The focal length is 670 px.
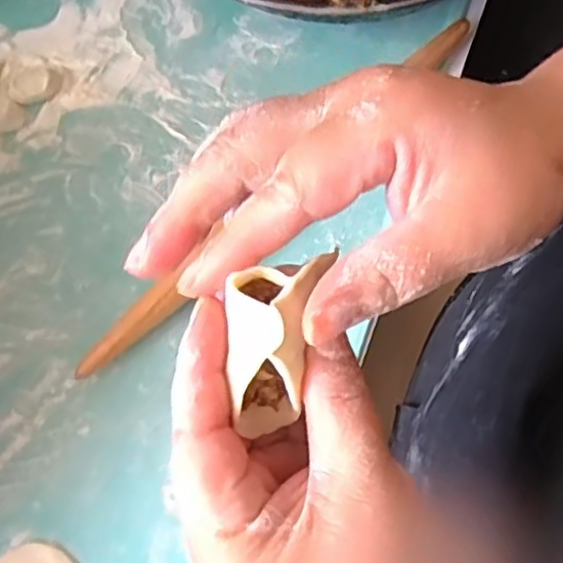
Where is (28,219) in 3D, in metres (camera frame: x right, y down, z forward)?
(-0.159, -0.038, 0.455)

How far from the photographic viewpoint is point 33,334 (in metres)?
0.430

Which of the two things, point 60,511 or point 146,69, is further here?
point 146,69

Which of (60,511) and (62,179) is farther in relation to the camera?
(62,179)

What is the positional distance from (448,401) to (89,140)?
0.955ft

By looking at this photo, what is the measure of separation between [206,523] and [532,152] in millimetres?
137

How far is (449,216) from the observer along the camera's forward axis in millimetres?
185

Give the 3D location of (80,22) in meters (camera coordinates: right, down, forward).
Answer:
(-0.136, -0.178, 0.493)

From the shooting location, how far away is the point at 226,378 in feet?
0.638

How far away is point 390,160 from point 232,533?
109 mm

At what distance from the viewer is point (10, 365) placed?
0.428 metres

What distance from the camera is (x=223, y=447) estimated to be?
7.30 inches

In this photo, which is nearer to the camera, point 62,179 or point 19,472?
point 19,472

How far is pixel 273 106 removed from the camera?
0.657 ft

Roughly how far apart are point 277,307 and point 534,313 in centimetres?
17.6

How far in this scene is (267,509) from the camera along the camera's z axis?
183 millimetres

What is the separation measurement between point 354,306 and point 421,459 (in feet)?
0.634

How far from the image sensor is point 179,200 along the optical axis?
0.200 meters

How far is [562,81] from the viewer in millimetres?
208

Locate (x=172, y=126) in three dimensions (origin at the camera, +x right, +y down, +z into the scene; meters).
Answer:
(-0.070, -0.102, 0.465)

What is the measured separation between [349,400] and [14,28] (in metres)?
0.423
